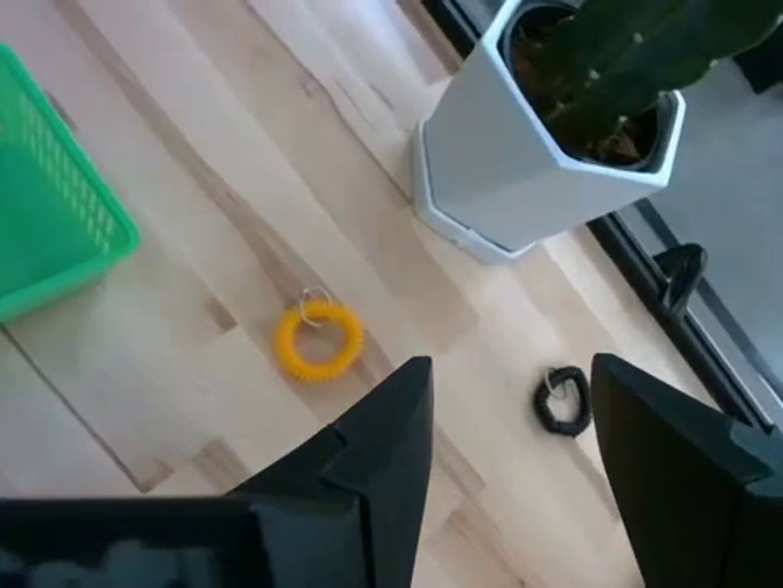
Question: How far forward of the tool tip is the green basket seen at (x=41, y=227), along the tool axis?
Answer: 17.1 centimeters

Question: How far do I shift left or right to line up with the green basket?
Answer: 23.4 centimeters left

